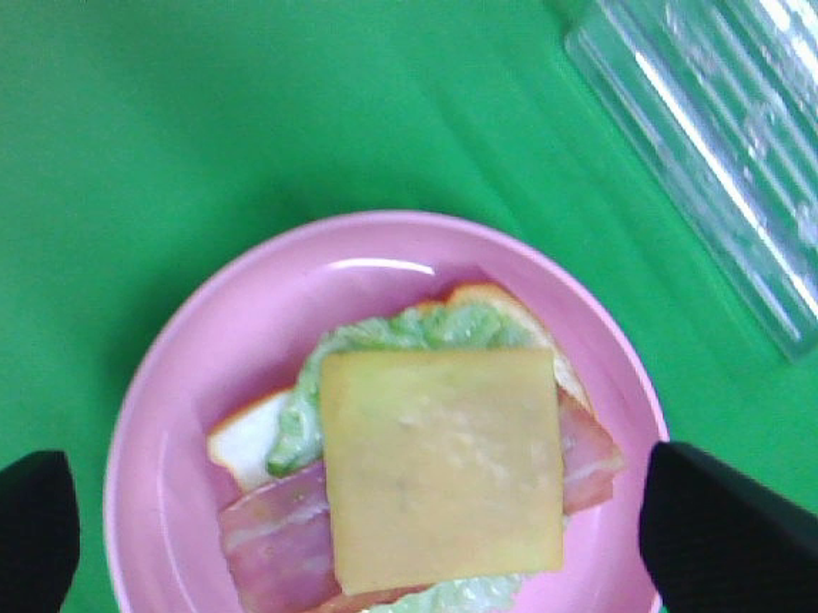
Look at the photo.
1. Filling the blank in 'the cheese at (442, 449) is to the ___ of the reddish bacon strip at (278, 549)', which word makes it true, right or left?
Options: right | left
right
2. Would pulling the reddish bacon strip to the left bring it closer to the centre of the photo?
Options: no | yes
no
